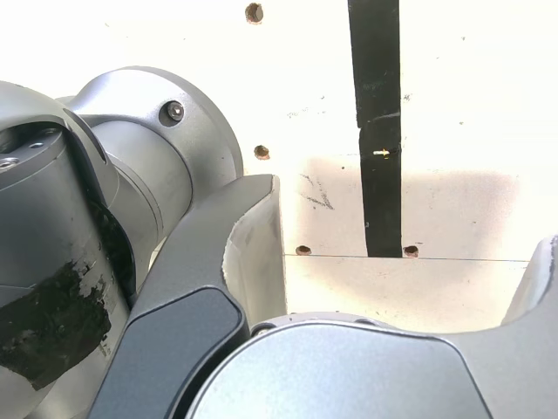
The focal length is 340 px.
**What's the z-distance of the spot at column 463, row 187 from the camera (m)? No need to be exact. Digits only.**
0.17

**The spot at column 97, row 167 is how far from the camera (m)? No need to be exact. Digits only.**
0.12

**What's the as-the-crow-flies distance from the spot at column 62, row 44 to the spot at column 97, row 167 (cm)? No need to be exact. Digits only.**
11

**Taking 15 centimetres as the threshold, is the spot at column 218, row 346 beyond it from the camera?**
No

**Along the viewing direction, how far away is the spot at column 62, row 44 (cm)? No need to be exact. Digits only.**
18

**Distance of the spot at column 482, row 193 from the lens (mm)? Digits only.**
169

